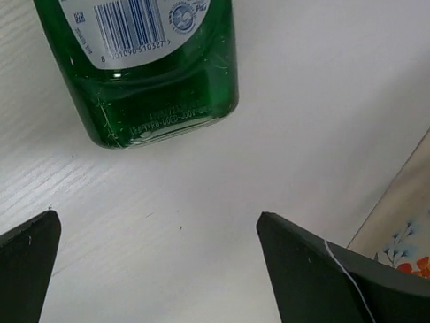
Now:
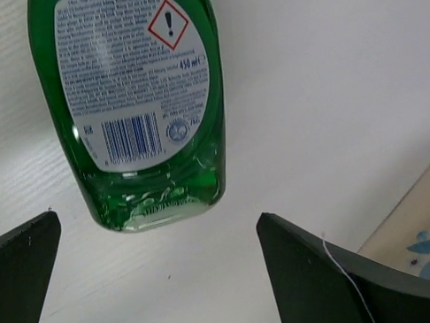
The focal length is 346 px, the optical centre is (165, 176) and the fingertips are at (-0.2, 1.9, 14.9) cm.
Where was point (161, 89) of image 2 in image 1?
out of view
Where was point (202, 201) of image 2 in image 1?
[214, 110]
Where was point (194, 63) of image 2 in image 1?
out of view
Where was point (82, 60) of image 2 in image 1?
out of view
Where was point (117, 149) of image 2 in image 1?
[114, 40]
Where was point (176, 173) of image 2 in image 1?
[183, 71]
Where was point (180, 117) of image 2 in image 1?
[183, 0]
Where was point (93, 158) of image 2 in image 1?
[87, 54]
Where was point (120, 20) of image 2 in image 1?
out of view
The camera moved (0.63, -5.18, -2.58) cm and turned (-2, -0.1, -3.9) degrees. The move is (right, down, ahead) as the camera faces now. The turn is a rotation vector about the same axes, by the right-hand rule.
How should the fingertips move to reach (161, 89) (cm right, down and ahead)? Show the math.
In image 1: out of view, so can't triangulate
Estimated depth ≈ 16.5 cm
Right of the camera = (x - centre x) * depth / focal length = (161 - 165) * 16.5 / 346 = -0.2 cm
Down from the camera = (y - centre y) * depth / focal length = (89 - 176) * 16.5 / 346 = -4.1 cm
Offset = (right, down, depth) - fingertips = (-0.2, -4.1, 16.5) - (-0.2, 1.9, 14.9) = (0.0, -6.0, 1.6) cm
If I closed now, would that point be between the fingertips? no
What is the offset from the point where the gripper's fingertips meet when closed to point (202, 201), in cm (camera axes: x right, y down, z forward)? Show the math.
In image 1: (214, 110)
Lens distortion: small
Corrected for the turn = (214, 110) rotated by (2, 0.1, 3.9) degrees = (220, 101)
Parallax in y = 101 - 201 = -100 px
Pixels from centre = 101 - 176 = -75 px
Depth = (focal length * move down - pixels from centre * move ahead) / parallax = (346 * (-5.18) - (-75) * (-2.58)) / (-100) = (-1792.28 - 193.5) / (-100) = -1985.78 / (-100) = 19.9 cm
Right of the camera = (x - centre x) * depth / focal length = (202 - 165) * 19.9 / 346 = 2.1 cm
Down from the camera = (y - centre y) * depth / focal length = (201 - 176) * 19.9 / 346 = 1.4 cm
Offset = (right, down, depth) - fingertips = (2.1, 1.4, 19.9) - (-0.2, 1.9, 14.9) = (2.3, -0.5, 5.0) cm
If I closed now, would that point be between the fingertips? no
